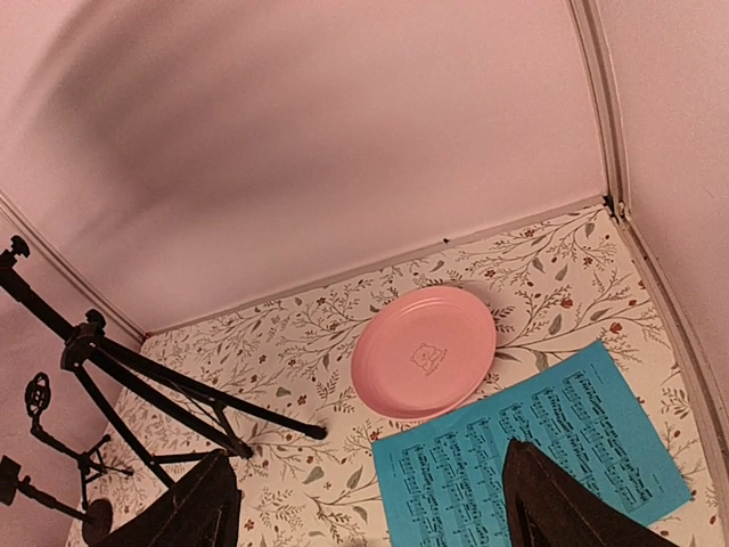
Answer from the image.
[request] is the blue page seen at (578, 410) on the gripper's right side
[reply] Yes
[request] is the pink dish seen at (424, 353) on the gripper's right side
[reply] Yes
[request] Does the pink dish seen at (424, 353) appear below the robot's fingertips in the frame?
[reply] No.
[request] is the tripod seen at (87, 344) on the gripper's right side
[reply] No
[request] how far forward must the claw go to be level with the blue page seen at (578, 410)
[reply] Along the tool axis, the blue page seen at (578, 410) sits beyond the tool tip by 19 cm.
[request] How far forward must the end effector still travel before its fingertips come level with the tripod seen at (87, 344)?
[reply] For the fingertips to be even with the tripod seen at (87, 344), the arm must advance 20 cm.
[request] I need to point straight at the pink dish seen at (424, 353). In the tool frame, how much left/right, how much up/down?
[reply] Aligning the claw with the pink dish seen at (424, 353) in the gripper frame takes 8 cm to the right and 22 cm down.
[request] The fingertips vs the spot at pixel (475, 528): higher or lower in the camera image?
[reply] The fingertips are higher in the camera image.
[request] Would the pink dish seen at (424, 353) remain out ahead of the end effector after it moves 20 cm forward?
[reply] Yes
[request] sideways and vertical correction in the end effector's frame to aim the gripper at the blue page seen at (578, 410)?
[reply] To center the blue page seen at (578, 410) on the tool axis, the gripper moves 22 cm to the right and 19 cm down.
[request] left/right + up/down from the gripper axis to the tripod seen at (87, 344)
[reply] The in-plane displacement from the gripper axis to the tripod seen at (87, 344) amounts to 29 cm to the left and 12 cm down.
